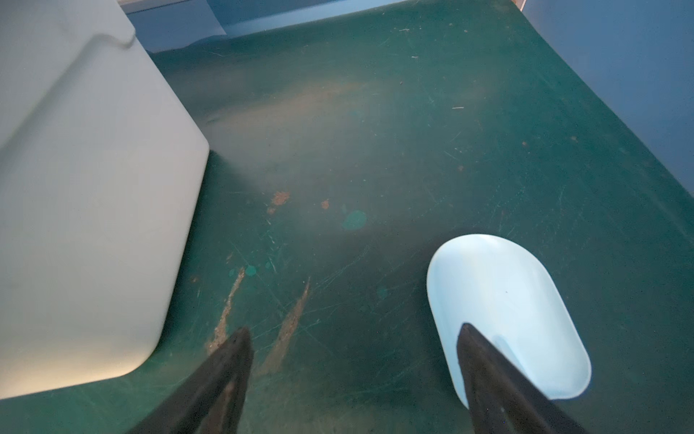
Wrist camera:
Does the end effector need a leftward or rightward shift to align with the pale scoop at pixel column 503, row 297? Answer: Right.
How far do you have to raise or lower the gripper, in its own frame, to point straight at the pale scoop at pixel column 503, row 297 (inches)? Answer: Down: 1.1 in.
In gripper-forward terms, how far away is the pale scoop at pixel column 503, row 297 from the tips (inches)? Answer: 1.7 in.
